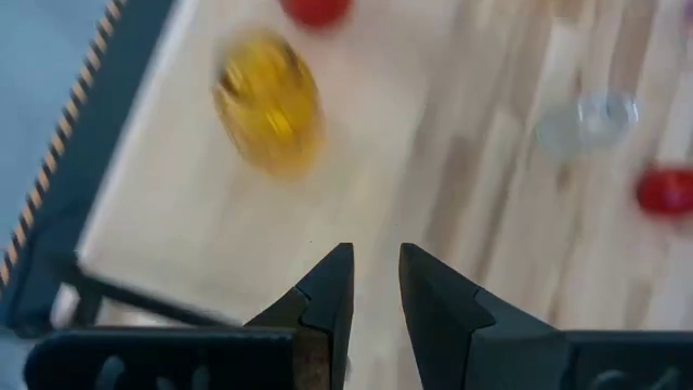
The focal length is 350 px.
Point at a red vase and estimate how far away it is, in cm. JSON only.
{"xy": [665, 184], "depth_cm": 41.1}
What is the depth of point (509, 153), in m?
0.437
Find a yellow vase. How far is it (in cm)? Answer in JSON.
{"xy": [265, 91], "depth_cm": 17.2}
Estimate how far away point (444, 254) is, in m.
0.419
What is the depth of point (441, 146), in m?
0.430
